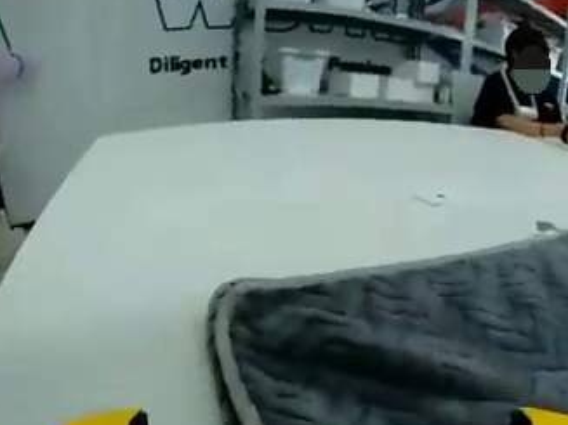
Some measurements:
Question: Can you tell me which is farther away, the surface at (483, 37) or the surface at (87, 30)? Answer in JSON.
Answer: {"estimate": "surface at (483, 37)"}

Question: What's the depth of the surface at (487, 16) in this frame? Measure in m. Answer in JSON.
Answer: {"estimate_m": 2.96}

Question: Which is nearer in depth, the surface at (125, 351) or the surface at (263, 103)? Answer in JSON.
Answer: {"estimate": "surface at (125, 351)"}

